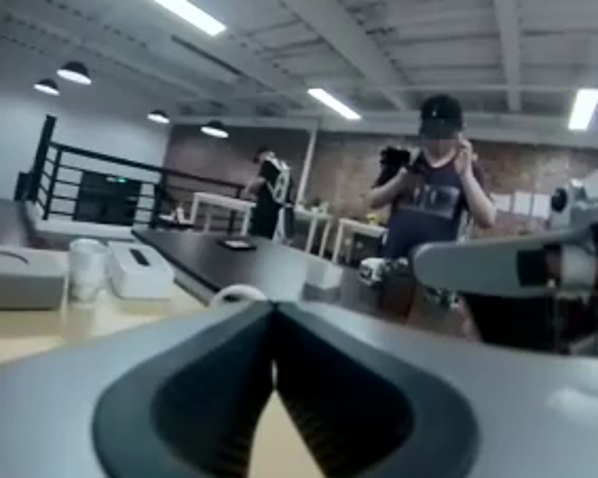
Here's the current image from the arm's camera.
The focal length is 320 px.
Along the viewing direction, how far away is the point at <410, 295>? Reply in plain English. 0.94m.
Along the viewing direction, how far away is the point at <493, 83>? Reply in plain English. 3.53m.
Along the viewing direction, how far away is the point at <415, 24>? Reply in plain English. 2.63m.
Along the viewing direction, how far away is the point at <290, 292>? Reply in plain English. 0.97m.
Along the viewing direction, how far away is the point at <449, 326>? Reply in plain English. 0.92m.
